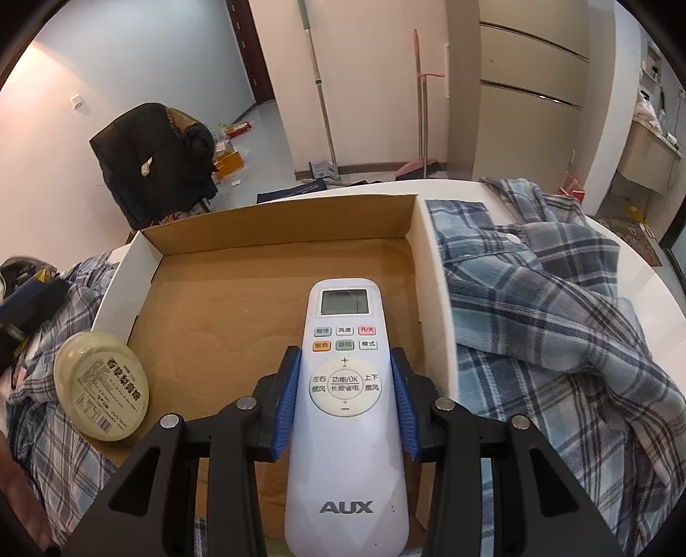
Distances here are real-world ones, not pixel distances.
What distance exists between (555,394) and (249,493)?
16.4 cm

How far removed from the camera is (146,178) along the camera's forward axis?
948 mm

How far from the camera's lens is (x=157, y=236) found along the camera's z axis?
0.190m

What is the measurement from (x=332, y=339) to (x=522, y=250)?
14.2cm

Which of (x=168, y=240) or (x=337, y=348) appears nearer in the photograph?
(x=337, y=348)

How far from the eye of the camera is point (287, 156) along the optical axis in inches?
72.25

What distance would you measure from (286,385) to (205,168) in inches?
55.04

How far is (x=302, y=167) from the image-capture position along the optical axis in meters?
1.529

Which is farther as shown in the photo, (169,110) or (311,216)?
(169,110)

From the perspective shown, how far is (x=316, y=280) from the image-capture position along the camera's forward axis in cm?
17.3

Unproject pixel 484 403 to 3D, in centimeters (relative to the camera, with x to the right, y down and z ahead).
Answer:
(7.8, 6.5, 12.0)

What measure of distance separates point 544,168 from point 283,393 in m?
1.341

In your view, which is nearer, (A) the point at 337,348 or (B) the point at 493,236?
(A) the point at 337,348

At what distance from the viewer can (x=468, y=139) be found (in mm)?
928

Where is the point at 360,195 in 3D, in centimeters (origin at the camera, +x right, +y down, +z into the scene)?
(1.1, -5.5, 15.3)

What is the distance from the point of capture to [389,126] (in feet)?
4.056

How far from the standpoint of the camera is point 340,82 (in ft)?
3.423
